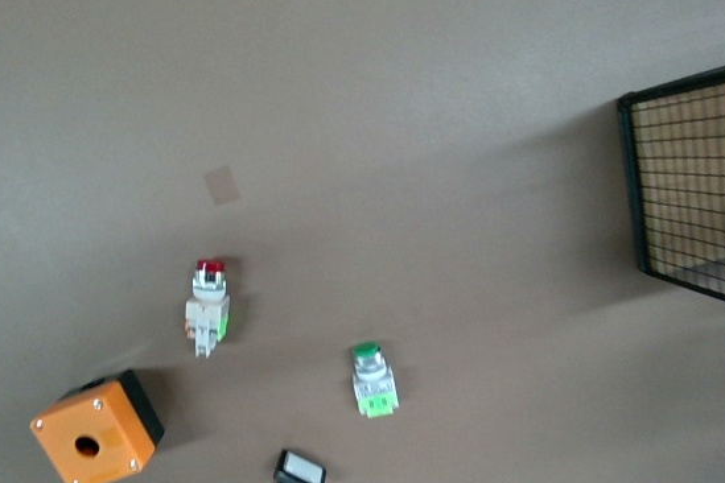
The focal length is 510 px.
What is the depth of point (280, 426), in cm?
50.8
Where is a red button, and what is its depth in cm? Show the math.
Position in the image: (206, 308)
Edges: (207, 260), (207, 356)
Size in the image = 356 − 260 = 96 px
Actual size ≈ 8.4 cm
Depth = focal length × actual size / size in the image = 510 × 8.4 / 96 = 44.6 cm
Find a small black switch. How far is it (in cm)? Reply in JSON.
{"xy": [295, 477], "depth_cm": 48.8}
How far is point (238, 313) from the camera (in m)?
0.474
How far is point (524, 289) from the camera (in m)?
0.474
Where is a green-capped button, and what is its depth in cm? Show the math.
Position in the image: (373, 380)
Edges: (367, 343), (379, 416)
Size in the image = √((379 − 367)² + (416 − 343)²) = 74 px
Actual size ≈ 6.9 cm
Depth = focal length × actual size / size in the image = 510 × 6.9 / 74 = 47.6 cm
